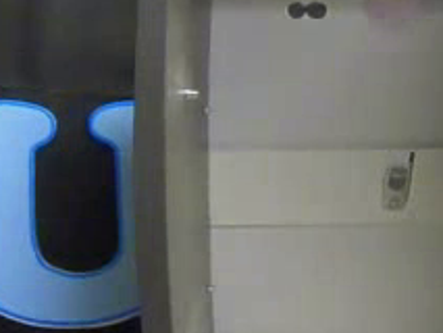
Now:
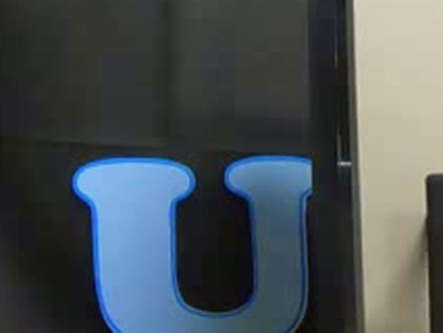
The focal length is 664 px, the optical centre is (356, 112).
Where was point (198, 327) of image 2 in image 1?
[59, 288]
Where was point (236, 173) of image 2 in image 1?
[101, 119]
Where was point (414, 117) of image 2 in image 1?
moved
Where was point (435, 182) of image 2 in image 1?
moved
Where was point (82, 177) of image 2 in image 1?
out of view
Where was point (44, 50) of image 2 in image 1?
out of view
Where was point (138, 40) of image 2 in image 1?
out of view
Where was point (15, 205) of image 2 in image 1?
out of view
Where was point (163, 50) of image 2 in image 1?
out of view
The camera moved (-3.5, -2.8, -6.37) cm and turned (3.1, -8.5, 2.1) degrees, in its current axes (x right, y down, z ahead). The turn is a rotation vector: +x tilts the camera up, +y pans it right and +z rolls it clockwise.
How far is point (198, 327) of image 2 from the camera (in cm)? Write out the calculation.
Match in image 1: (59, 288)
Lens distortion: too large to triangulate
Depth by eye ≈ 80.4 cm
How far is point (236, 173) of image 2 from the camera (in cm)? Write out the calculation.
Match in image 1: (101, 119)
Lens distortion: too large to triangulate
Depth by eye ≈ 84.8 cm
